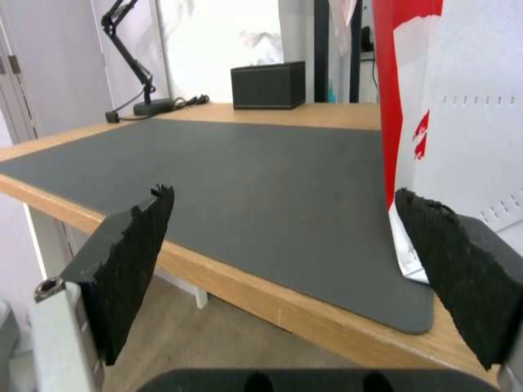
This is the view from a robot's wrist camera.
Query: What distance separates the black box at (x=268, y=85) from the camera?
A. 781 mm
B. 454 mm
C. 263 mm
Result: A
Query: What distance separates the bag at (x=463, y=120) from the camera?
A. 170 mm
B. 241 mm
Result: A
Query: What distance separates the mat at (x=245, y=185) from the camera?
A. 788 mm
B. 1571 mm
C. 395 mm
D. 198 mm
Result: C
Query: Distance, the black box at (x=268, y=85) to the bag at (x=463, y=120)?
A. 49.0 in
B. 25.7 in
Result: B
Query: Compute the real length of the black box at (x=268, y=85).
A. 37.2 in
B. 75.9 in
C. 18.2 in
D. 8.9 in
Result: D
